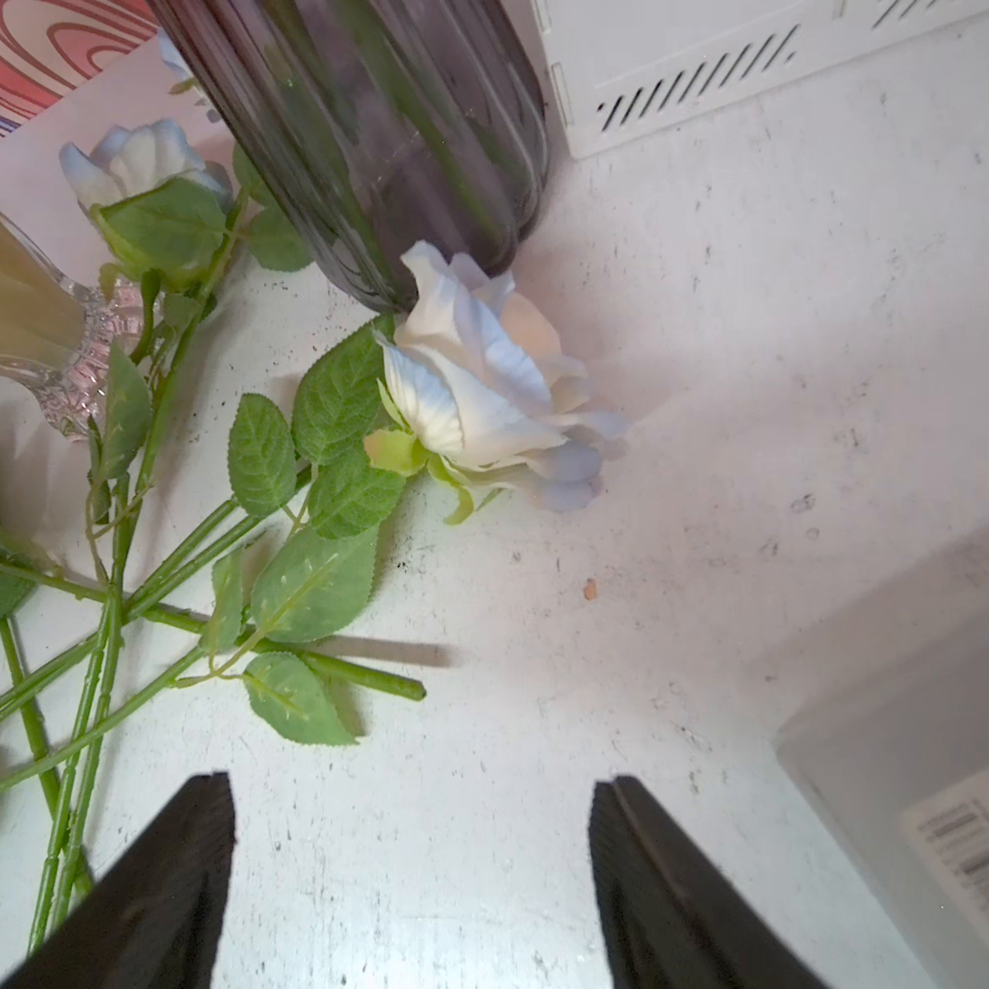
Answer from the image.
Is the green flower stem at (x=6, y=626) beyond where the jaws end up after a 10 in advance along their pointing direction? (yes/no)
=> No
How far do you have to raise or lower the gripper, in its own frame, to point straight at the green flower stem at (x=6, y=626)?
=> It's 11.1 cm down in the gripper's frame.
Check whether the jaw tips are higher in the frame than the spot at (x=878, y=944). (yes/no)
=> Yes.
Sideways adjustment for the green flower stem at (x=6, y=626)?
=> Estimate: 23.2 cm to the left.
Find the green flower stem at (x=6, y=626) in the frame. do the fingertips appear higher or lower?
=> The fingertips are lower in the frame.
